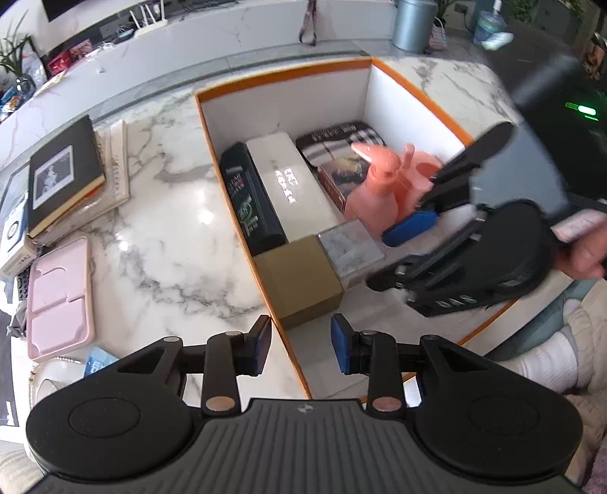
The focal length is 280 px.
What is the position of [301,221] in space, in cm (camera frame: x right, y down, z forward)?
(-0.2, -3.0, 26.6)

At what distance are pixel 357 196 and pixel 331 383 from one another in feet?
0.553

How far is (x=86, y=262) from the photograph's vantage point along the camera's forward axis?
0.884ft

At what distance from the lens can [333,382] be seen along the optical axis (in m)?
0.232

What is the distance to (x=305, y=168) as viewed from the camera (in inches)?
11.80

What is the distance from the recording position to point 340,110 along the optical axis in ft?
1.089

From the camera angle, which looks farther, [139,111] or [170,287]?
[139,111]

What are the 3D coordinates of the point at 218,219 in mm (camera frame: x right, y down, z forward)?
(-96, -38, 308)

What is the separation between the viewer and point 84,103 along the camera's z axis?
3.690 ft

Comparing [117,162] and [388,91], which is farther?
[117,162]

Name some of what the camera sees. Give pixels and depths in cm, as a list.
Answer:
- plaid case (337, 138): 33.1 cm
- pink pump bottle (374, 193): 23.7 cm
- marble counter (159, 236): 29.9 cm
- white case (292, 186): 28.5 cm
- black case (250, 205): 26.9 cm
- brown box (299, 279): 22.4 cm

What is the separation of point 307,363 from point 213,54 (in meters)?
1.686

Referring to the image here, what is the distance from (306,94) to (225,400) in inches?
12.78

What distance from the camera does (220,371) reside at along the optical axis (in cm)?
7.6

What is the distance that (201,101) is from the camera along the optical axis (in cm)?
25.0

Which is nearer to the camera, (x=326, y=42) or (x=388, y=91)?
(x=388, y=91)

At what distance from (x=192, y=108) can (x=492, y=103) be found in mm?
610

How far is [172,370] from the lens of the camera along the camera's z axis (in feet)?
0.247
